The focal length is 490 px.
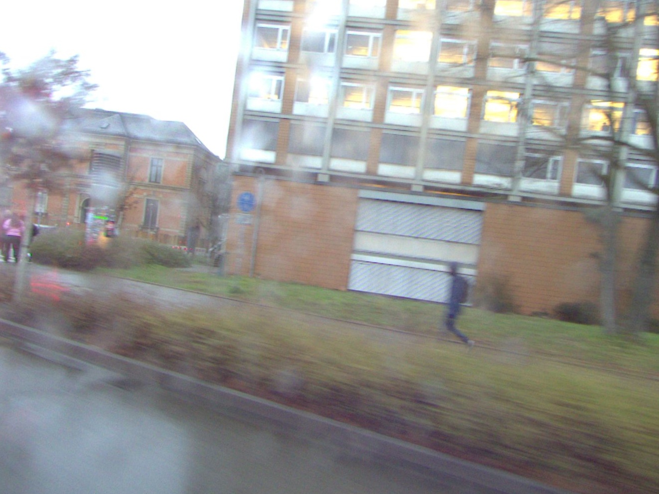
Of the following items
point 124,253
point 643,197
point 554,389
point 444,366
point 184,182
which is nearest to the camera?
point 554,389

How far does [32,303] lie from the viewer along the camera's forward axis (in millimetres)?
7946

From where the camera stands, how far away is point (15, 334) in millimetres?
7351

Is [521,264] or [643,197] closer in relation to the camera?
[521,264]

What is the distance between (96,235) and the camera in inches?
713

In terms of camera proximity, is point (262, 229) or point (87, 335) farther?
point (262, 229)

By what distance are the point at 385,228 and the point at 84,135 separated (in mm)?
40309

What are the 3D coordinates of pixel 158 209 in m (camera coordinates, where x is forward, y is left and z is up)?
(56.49, 19.30, 3.97)

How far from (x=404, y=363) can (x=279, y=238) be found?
63.2ft

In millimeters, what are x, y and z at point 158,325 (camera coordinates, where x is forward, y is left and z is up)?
(6513, 2249, -996)

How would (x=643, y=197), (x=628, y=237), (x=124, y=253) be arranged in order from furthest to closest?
(x=643, y=197) → (x=628, y=237) → (x=124, y=253)

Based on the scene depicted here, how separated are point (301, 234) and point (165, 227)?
3058 cm

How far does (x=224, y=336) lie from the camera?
19.5 ft

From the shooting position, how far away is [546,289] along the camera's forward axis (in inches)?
849

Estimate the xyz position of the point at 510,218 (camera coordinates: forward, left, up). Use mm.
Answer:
(22021, -8152, 1243)

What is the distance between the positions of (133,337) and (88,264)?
1216 centimetres

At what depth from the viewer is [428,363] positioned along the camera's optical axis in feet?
16.4

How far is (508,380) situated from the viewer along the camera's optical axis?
15.0ft

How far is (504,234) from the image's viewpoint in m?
22.0

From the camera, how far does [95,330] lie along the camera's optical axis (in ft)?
23.9

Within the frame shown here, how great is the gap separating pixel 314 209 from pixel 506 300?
979 centimetres

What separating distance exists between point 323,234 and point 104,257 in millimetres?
9838

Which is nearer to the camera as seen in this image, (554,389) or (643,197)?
(554,389)
